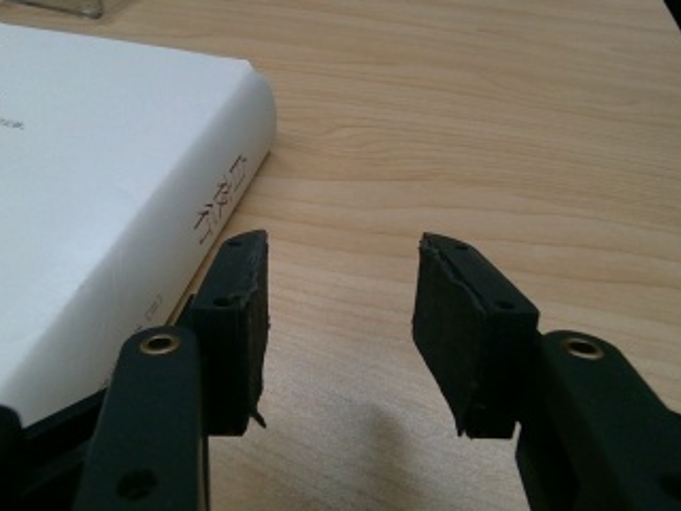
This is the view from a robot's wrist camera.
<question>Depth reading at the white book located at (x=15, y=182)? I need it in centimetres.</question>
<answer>11.8 cm</answer>
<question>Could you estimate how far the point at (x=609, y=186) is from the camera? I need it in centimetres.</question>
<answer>19.7 cm</answer>
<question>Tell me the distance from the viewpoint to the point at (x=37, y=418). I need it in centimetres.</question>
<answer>8.8 cm</answer>
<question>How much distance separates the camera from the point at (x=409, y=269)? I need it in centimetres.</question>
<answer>15.9 cm</answer>
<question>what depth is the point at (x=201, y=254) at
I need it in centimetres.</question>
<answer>14.2 cm</answer>
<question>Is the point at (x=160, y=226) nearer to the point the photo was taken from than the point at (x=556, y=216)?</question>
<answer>Yes</answer>
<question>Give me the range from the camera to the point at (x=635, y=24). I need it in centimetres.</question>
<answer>31.2 cm</answer>
